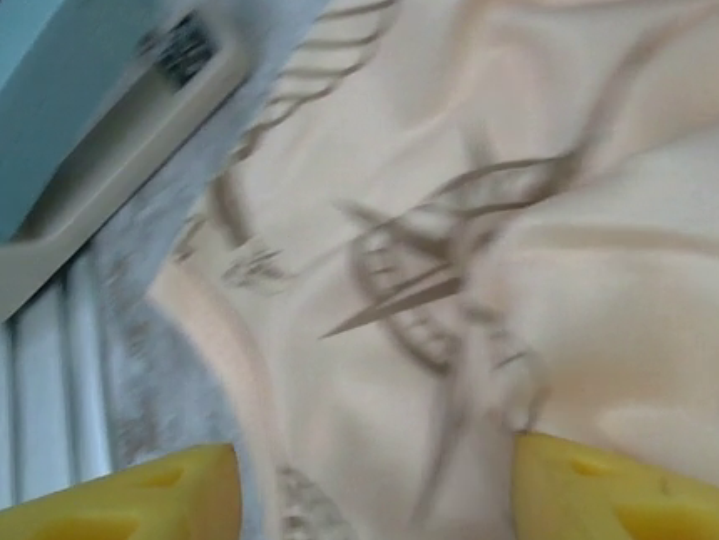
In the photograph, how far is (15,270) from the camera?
23.6 cm

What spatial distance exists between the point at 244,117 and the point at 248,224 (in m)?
0.044

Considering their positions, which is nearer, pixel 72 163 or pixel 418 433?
pixel 418 433

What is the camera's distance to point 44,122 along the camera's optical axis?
20.1cm

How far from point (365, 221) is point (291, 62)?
0.057 meters

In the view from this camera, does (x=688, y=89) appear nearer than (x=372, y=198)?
Yes

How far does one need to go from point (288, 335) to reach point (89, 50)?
0.104 metres

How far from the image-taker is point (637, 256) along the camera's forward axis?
3.48 inches

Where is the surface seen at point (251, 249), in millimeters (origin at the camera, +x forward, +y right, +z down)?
(194, -32, -6)

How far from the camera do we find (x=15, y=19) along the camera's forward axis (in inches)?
7.35

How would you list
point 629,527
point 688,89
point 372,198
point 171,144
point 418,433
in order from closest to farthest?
point 629,527
point 688,89
point 418,433
point 372,198
point 171,144

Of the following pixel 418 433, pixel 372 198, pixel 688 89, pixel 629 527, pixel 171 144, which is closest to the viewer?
pixel 629 527

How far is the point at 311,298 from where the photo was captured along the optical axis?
16.4 cm

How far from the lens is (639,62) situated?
0.126 metres

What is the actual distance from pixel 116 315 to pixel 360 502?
0.414 feet

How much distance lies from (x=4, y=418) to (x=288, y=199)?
0.142 metres

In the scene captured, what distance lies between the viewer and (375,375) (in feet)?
0.502

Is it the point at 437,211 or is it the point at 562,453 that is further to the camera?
the point at 437,211

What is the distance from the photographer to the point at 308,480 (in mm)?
147

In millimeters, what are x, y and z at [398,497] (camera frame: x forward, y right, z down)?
(138, 8, 47)

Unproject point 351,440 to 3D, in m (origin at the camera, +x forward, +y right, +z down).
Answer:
(0.148, -0.002, 0.038)

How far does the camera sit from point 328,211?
0.592 feet
